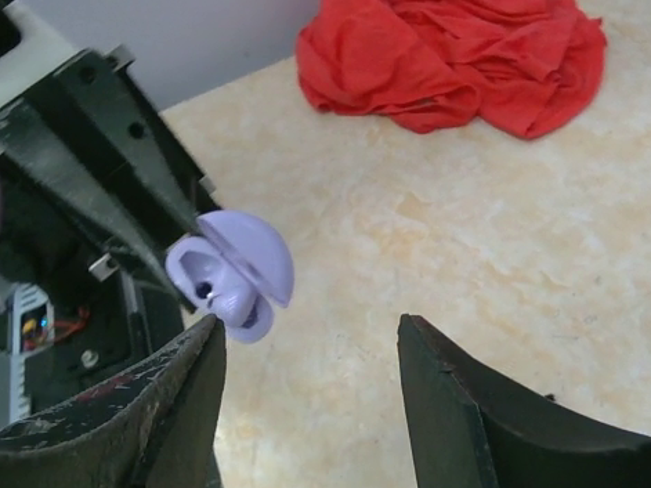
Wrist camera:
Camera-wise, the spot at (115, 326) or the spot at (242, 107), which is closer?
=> the spot at (115, 326)
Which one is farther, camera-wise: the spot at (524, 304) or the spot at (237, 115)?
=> the spot at (237, 115)
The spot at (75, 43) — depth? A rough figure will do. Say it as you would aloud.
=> sixty-seven centimetres
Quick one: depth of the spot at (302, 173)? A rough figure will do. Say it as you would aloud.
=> fifty-nine centimetres
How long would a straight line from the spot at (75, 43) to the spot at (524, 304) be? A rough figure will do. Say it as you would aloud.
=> sixty centimetres
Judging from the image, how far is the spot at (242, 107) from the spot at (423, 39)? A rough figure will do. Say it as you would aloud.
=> twenty-four centimetres
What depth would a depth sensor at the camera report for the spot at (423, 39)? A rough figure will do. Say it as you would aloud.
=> sixty-three centimetres
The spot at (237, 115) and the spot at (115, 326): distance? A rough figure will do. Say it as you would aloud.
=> thirty-one centimetres
